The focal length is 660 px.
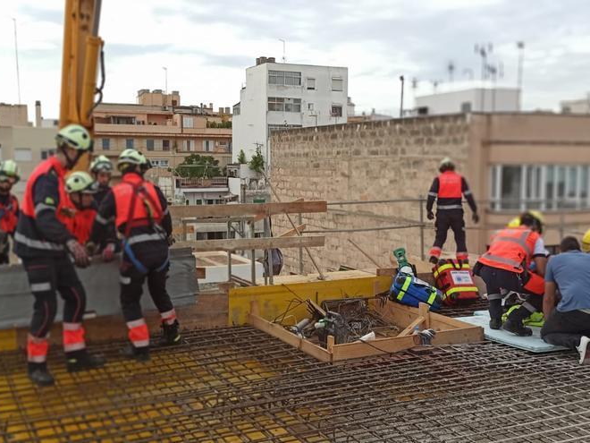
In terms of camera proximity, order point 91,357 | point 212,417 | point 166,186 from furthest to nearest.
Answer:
point 166,186 → point 91,357 → point 212,417

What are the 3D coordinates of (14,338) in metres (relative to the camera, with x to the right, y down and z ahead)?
(-2.33, 0.97, 5.47)

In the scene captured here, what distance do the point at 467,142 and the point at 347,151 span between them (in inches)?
151

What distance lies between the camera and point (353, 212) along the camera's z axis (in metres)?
8.11

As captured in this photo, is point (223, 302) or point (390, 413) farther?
point (223, 302)

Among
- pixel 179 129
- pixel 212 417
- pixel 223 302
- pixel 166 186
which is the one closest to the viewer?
pixel 212 417

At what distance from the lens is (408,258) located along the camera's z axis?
8785 millimetres

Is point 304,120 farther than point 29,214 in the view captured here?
Yes

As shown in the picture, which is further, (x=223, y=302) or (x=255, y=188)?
(x=255, y=188)

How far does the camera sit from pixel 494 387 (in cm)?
492

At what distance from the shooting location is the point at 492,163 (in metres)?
3.39

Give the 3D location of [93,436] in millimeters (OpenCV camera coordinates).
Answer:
(-1235, 1315, 4039)

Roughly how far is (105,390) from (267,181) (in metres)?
7.38

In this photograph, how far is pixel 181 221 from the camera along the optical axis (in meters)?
6.98

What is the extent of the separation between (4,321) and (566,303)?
4600 millimetres

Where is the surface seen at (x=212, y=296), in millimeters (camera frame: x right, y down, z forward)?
(-807, 733, 6428)

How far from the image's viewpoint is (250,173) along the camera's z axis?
12885mm

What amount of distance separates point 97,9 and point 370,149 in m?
2.67

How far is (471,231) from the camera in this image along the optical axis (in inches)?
221

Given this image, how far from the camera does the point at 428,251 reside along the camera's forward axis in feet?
28.8

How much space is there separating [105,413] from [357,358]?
2158 mm

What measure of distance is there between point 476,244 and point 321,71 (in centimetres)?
772

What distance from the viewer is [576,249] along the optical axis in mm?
5458
